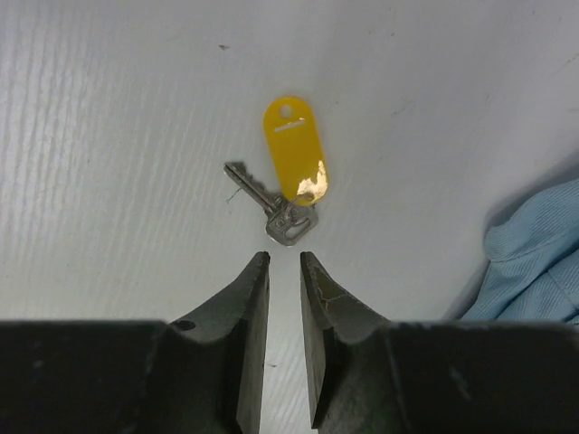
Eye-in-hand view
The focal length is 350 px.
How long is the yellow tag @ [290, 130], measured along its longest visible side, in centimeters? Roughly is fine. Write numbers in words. five centimetres
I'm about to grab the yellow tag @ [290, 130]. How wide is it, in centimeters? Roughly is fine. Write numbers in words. two centimetres
